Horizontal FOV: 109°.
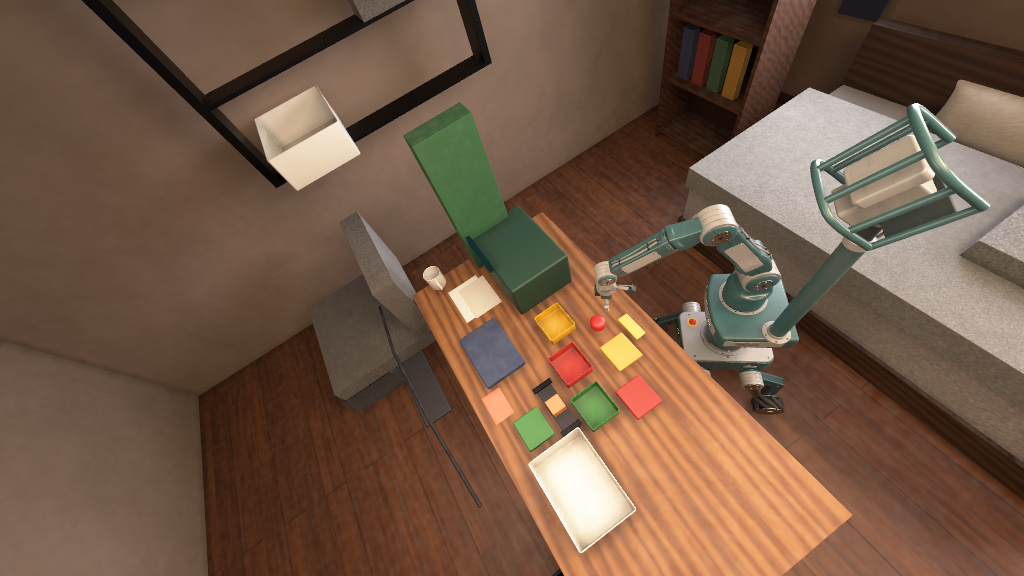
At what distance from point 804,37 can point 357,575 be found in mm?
4510

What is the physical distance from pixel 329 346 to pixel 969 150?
11.451 feet

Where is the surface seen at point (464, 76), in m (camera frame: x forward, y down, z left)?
(1.937, -1.119, 0.251)

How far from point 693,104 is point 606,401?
2.800 metres

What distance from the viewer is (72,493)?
5.986 ft

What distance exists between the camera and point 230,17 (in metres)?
1.585

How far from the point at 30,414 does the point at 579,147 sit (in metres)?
3.820

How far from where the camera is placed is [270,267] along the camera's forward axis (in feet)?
8.054

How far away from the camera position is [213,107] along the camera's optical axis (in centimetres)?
149.2

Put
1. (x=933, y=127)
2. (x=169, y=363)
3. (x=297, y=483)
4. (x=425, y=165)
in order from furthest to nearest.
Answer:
(x=169, y=363) > (x=297, y=483) > (x=425, y=165) > (x=933, y=127)

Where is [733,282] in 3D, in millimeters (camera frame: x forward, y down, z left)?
(1364, -20, -825)

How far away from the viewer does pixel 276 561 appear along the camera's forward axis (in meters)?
2.109

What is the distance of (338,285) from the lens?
9.349ft

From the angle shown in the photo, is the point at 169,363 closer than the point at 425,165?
No

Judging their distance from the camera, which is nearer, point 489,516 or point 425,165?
point 425,165

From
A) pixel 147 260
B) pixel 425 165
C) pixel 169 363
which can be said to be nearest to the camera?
pixel 425 165

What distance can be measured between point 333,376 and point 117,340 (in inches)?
54.87

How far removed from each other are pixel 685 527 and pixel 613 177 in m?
2.514

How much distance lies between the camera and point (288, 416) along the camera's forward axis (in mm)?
2581

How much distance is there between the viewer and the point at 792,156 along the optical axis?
1947 millimetres

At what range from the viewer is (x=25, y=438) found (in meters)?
1.790

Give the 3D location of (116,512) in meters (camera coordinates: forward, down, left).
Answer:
(1.940, 1.189, 2.095)

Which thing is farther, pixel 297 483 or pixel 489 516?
pixel 297 483
